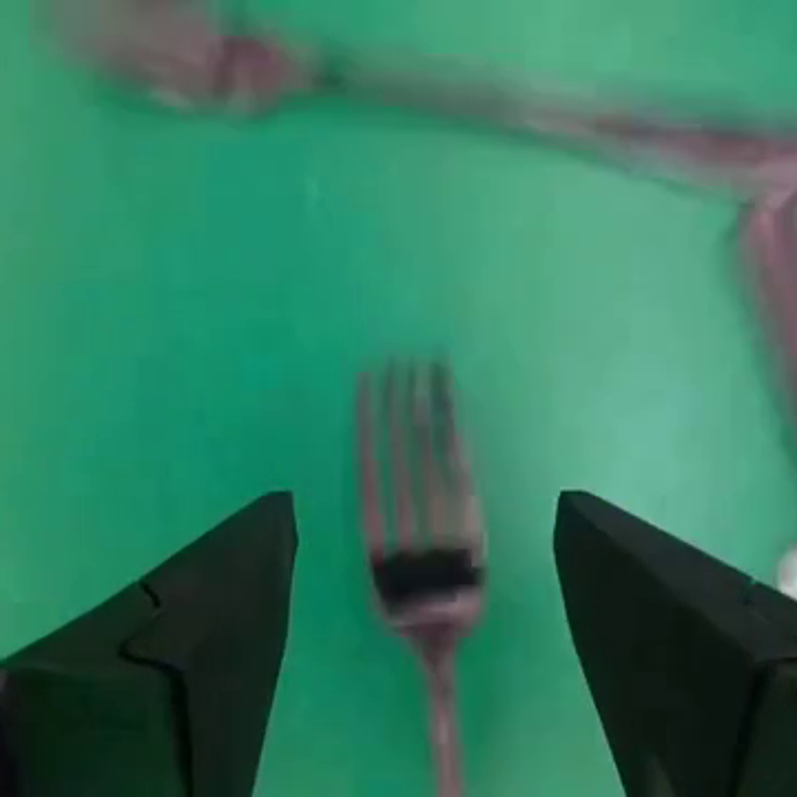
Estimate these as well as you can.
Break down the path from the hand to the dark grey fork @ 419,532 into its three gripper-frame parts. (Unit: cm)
right 0.6, then down 3.5, then forward 5.5
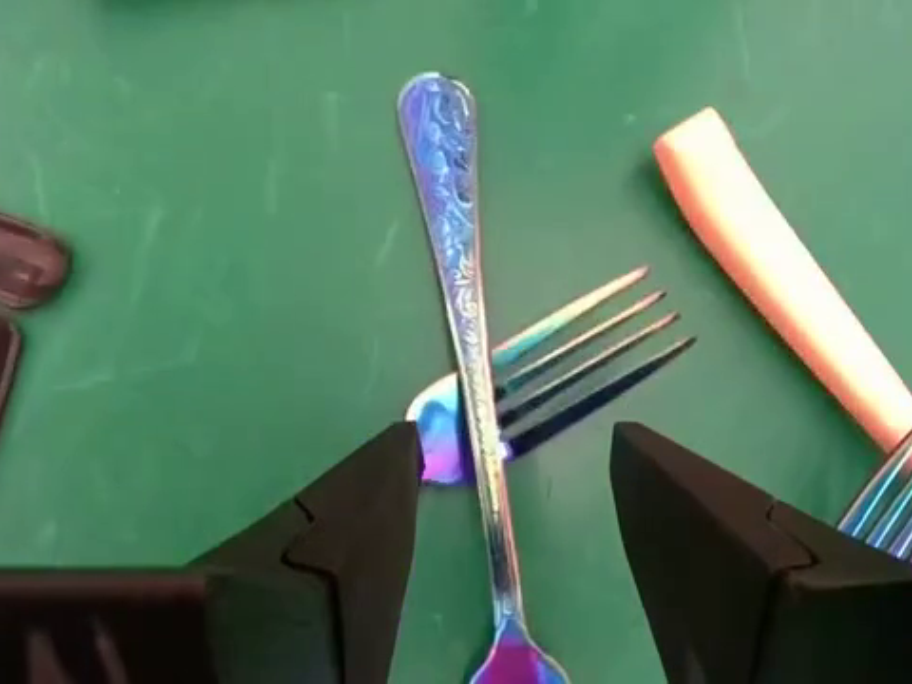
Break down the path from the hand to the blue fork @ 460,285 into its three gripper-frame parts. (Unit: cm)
left 0.7, then up 1.6, then forward 5.1
